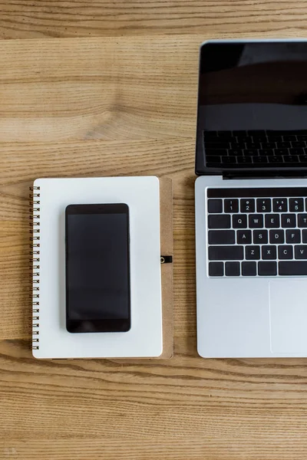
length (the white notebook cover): 0.21m.
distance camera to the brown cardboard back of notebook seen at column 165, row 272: 0.79m.
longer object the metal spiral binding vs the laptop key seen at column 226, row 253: The metal spiral binding.
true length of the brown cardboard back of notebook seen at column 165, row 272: 0.21m.
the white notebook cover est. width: 0.15m.
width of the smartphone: 0.07m.
